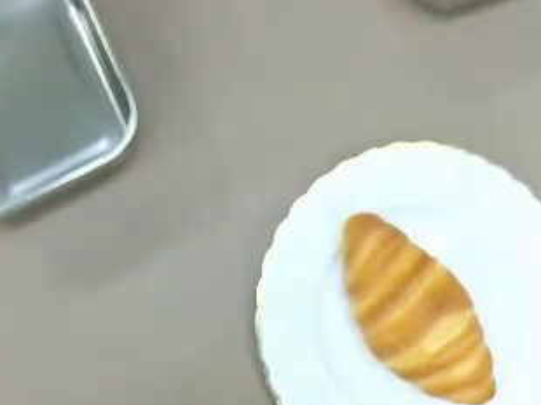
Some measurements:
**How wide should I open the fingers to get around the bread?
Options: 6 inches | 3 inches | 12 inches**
3 inches

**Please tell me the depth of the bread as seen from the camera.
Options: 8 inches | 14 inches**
14 inches

